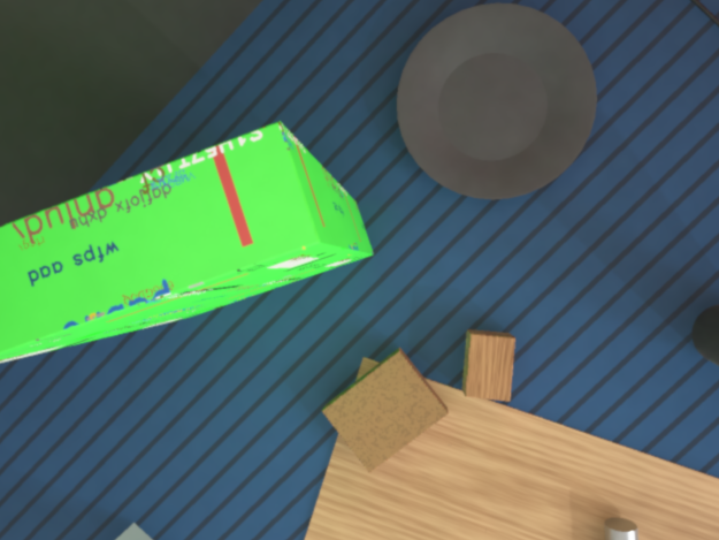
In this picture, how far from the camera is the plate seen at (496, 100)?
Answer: 49.3 centimeters.
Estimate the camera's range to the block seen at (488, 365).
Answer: 47.0 centimeters.
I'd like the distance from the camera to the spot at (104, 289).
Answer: 22.9 centimeters.
